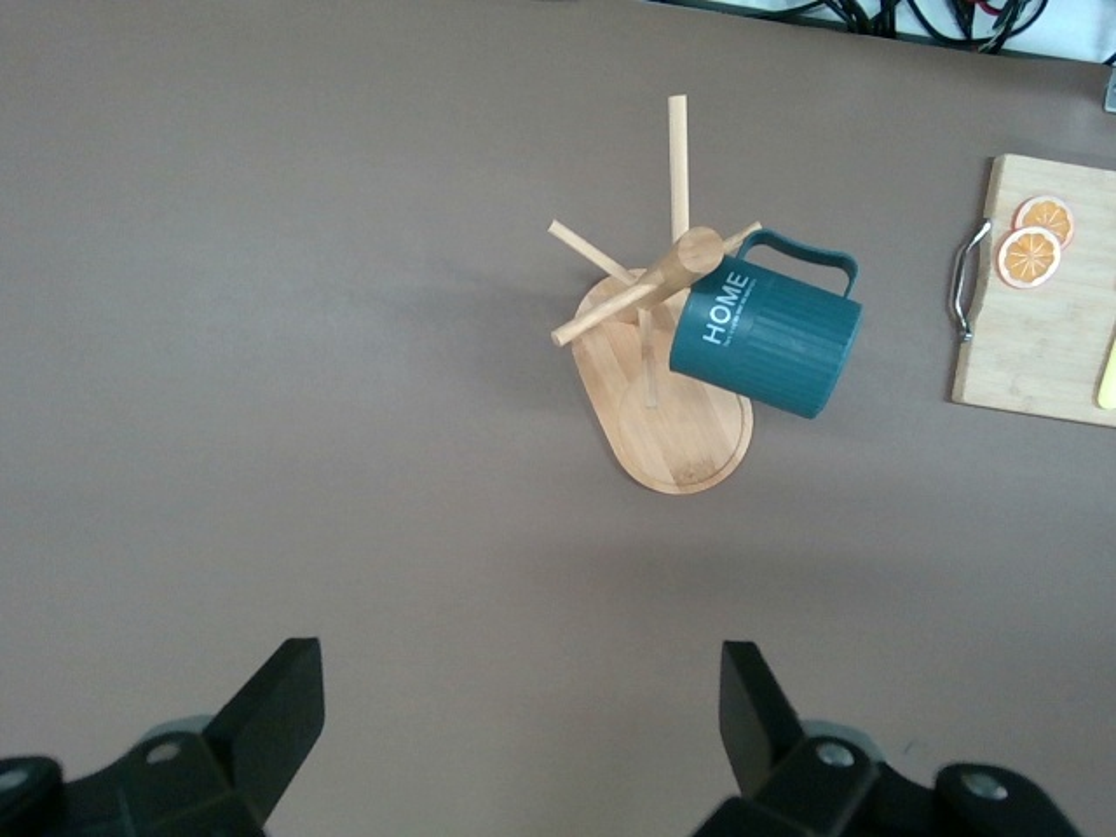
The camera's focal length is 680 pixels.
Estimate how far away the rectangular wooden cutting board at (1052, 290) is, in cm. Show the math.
Real size ≈ 23.7 cm
Opposite edges: (1033, 414), (1072, 166)
Apparent size = sqrt((1072 - 1033)^2 + (414 - 166)^2) = 251 px
Distance = focal length * real size / apparent size = 680 * 23.7 / 251 = 64.2 cm
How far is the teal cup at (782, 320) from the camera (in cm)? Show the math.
Real size ≈ 9.6 cm
Opposite edges: (690, 288), (850, 344)
Apparent size = sqrt((850 - 690)^2 + (344 - 288)^2) = 170 px
Distance = focal length * real size / apparent size = 680 * 9.6 / 170 = 38.4 cm
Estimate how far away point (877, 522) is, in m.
0.664
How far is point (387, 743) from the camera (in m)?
0.652
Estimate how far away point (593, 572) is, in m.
0.652
